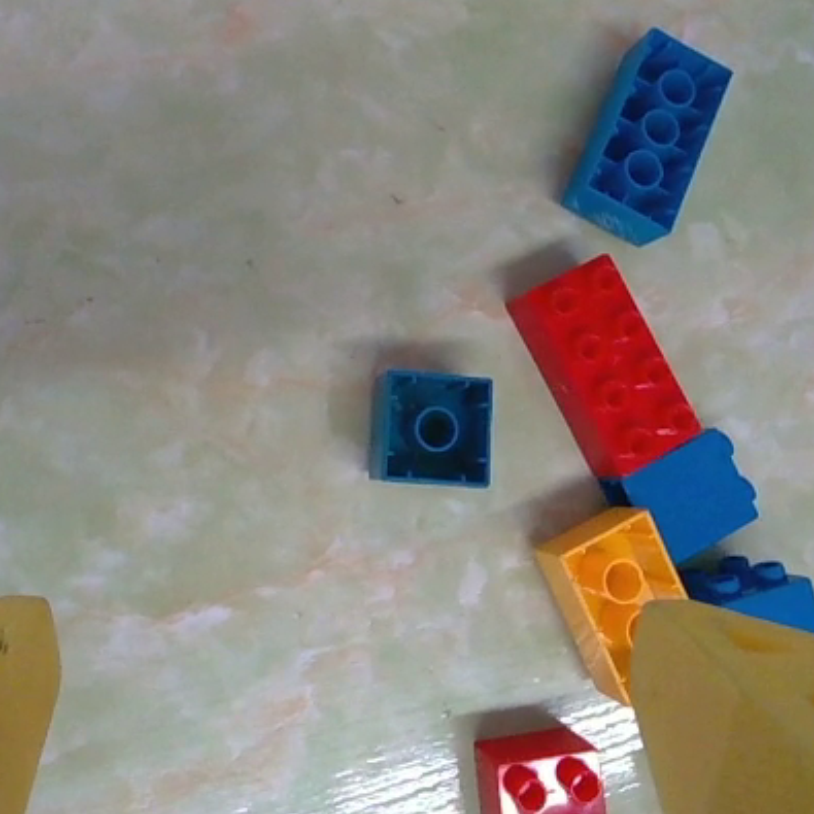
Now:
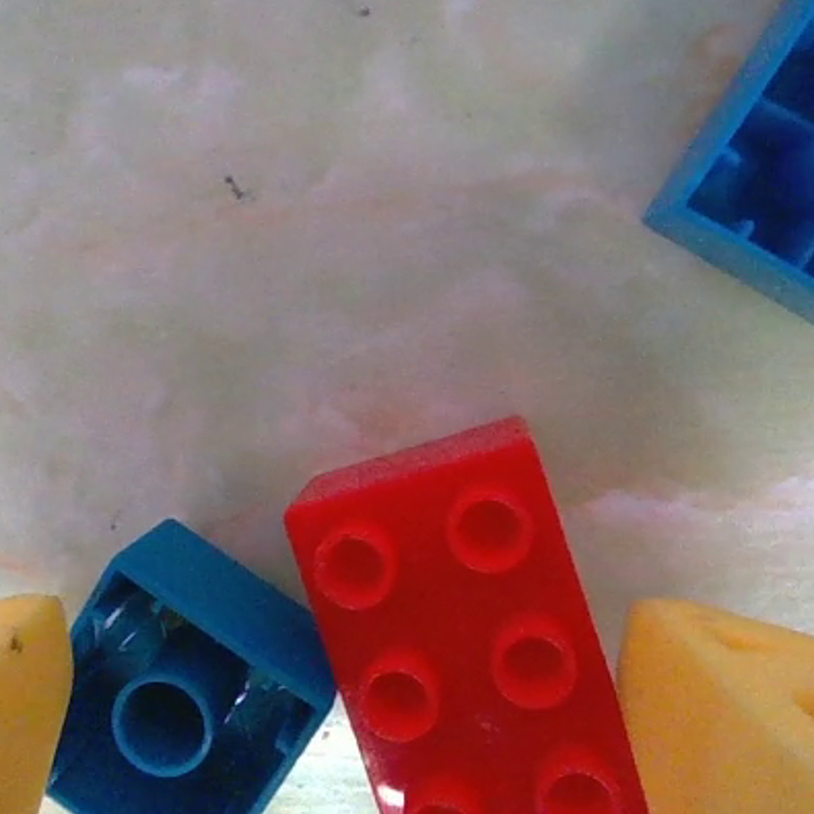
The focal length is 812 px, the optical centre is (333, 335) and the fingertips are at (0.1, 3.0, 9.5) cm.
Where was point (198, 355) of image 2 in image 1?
[389, 271]
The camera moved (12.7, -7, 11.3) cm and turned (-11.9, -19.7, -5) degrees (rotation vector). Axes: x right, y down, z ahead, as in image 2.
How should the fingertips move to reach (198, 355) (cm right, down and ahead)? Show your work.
In image 1: (389, 271)
Lens distortion: small
With the camera's turn undone = (389, 271) rotated by (11.9, 19.7, 5) degrees = (713, 99)
Parallax in x = 713 - 198 = 515 px
Pixels from centre = 713 - 333 = 380 px
Depth = (focal length * move right - pixels from centre * move ahead) / parallax = (812 * 12.7 - 380 * 11.3) / 515 = (10312.4 - 4294) / 515 = 6018.4 / 515 = 11.7 cm
Right of the camera = (x - centre x) * depth / focal length = (198 - 333) * 11.7 / 812 = -1.9 cm
Down from the camera = (y - centre y) * depth / focal length = (355 - 335) * 11.7 / 812 = 0.3 cm
From the fingertips = (right, down, depth) - fingertips = (-1.9, 0.3, 11.7) - (0.1, 3.0, 9.5) = (-2.0, -2.7, 2.2) cm
Would closing now pinch that exact spot? no
